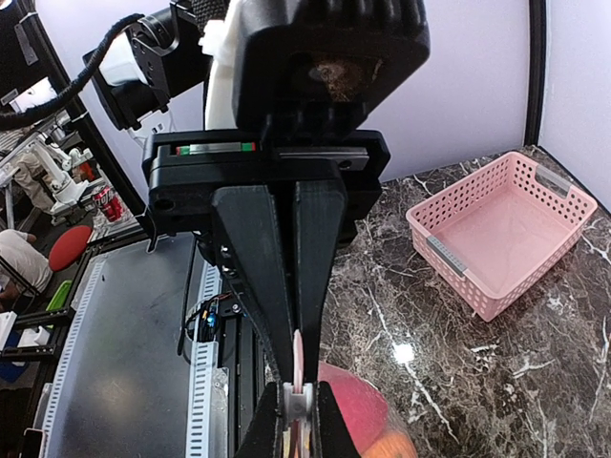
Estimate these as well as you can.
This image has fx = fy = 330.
Of the surface at (68, 204) and the surface at (201, 182), which has the smaller depth? Return JSON. Answer: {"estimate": "surface at (201, 182)"}
Tell me the distance from the camera to the surface at (110, 131). I need it in inches. Return JSON. Answer: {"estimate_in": 24.2}
So how far away from us is the surface at (132, 153) in this picture in inches? Return JSON. Answer: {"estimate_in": 25.8}
Which is the far one, the surface at (566, 321) or the surface at (473, 41)? Return JSON. Answer: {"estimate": "surface at (473, 41)"}
What is the distance between the surface at (566, 321) and the surface at (201, 182), measured point to point in inches? Return JSON. Answer: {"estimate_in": 20.5}
Camera-to-surface at (171, 203) range in inches? Return JSON. Answer: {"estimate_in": 4.6}
